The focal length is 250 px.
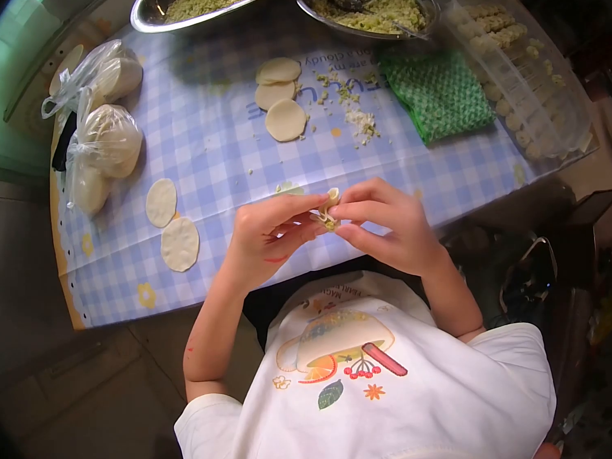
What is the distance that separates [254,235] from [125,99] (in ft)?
1.160

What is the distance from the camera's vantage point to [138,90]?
287mm

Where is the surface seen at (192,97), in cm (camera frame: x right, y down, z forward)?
(-15.7, -17.6, 28.0)

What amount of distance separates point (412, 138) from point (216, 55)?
297 millimetres

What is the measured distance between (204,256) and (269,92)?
209mm

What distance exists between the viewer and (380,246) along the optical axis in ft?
0.613

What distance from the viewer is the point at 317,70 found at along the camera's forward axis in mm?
271

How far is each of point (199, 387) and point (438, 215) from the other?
348 mm

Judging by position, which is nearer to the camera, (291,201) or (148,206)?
(291,201)

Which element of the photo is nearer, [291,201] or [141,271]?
[291,201]

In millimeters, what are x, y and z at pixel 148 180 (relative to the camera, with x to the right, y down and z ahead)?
(-210, -62, 279)

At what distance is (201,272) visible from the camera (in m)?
0.275

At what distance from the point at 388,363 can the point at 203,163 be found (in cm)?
29.9

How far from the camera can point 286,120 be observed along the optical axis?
270 mm

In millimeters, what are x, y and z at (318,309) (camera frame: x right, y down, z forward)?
(15, 106, 321)

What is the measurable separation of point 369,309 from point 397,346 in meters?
0.075

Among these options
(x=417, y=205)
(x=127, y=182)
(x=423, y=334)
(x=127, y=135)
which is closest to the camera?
(x=417, y=205)

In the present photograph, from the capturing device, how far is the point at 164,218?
0.910ft

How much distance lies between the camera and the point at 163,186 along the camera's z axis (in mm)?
278

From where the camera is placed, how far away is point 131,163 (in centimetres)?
27.0

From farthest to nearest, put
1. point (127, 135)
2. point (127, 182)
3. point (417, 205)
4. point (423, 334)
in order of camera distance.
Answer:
1. point (127, 182)
2. point (127, 135)
3. point (423, 334)
4. point (417, 205)

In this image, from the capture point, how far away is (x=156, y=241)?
0.914ft
